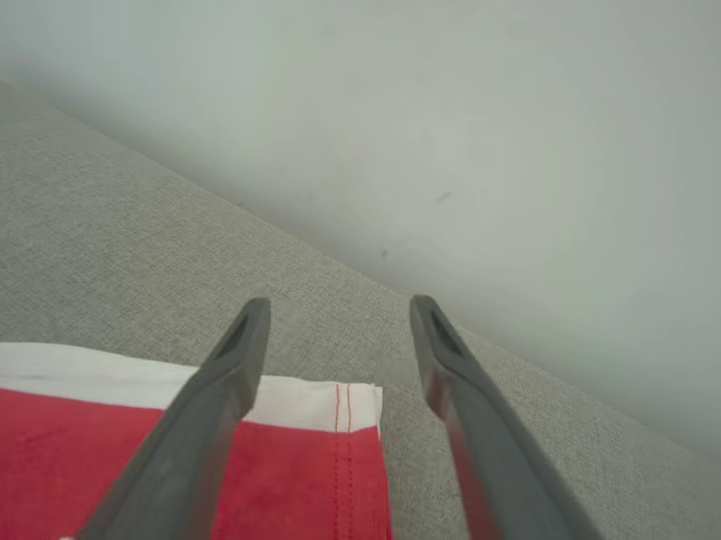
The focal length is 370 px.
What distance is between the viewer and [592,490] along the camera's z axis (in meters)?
0.14

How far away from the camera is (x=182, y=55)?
1.077ft

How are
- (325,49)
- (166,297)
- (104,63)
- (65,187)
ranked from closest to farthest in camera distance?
(166,297) < (65,187) < (325,49) < (104,63)

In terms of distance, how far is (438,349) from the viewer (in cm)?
8.7

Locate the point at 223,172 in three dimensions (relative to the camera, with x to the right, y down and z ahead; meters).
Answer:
(-0.143, -0.103, 0.393)

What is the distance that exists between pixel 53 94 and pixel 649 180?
0.62m

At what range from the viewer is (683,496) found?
148 mm

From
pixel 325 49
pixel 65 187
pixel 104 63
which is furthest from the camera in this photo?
pixel 104 63

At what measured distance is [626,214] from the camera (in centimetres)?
24.3

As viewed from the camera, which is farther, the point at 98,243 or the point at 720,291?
the point at 720,291

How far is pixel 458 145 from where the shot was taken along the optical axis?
26.9cm

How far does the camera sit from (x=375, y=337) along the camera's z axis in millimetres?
177

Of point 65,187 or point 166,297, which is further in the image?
point 65,187

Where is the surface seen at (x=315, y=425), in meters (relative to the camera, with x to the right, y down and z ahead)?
(-0.017, 0.061, 0.139)

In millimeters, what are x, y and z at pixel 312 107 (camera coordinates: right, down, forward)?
(-38, -130, 304)

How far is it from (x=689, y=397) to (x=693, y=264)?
0.14m

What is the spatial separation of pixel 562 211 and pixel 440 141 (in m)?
0.10

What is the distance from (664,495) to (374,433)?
0.425ft

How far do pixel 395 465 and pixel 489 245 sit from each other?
0.22m

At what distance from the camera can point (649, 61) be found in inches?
7.69

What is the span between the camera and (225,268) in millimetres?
189

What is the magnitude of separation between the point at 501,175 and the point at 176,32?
292mm

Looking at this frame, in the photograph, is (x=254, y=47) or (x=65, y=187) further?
(x=254, y=47)
